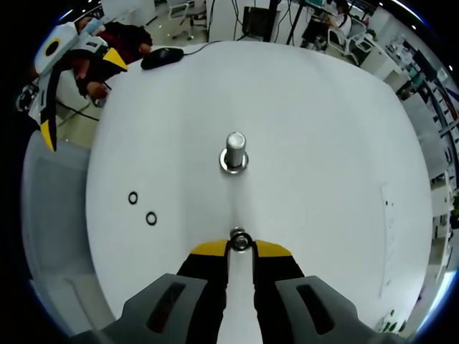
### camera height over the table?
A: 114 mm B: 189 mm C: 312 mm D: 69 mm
B

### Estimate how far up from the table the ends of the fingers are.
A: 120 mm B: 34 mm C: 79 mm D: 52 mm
D

